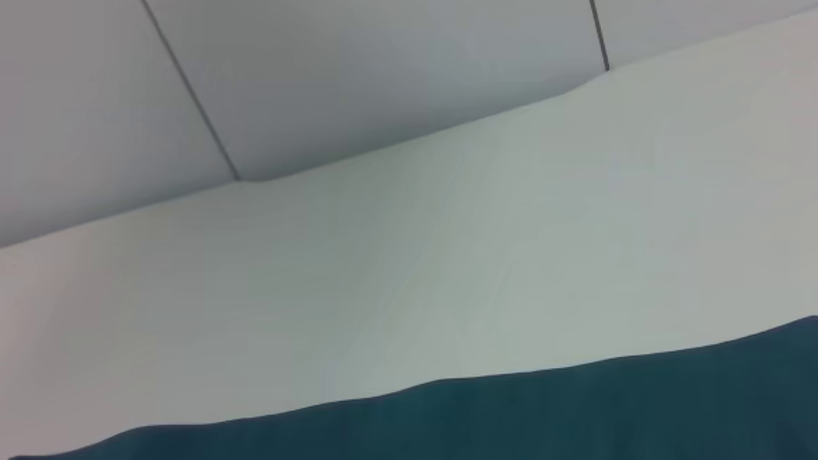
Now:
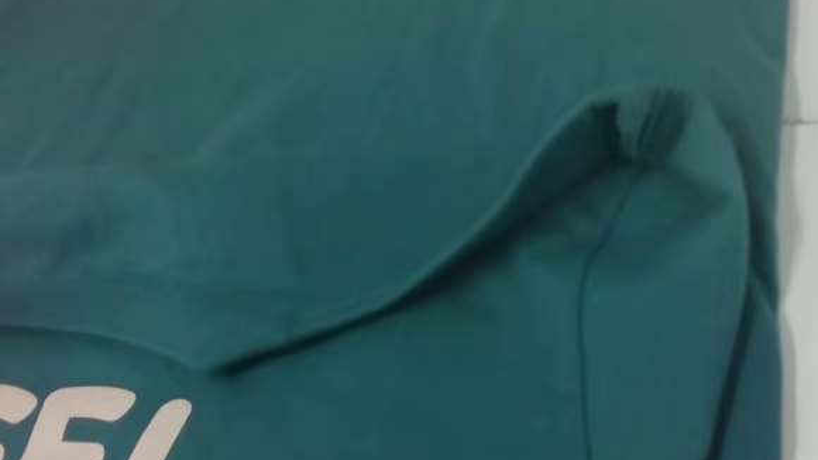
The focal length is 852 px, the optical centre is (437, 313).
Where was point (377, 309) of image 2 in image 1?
out of view
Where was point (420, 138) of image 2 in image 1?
out of view
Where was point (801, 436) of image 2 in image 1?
out of view
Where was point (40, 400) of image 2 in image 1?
out of view
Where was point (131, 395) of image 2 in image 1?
out of view
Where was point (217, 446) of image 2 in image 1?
out of view
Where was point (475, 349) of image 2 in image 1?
out of view
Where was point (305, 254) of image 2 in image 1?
out of view
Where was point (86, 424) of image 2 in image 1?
out of view
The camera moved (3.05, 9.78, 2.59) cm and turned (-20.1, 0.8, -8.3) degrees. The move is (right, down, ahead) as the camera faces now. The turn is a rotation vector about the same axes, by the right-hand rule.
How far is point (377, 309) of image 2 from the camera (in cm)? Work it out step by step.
In image 1: out of view, so can't triangulate
Estimated depth: about 29.3 cm
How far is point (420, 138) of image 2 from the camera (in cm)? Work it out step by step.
In image 1: out of view, so can't triangulate
Estimated depth: about 34.0 cm
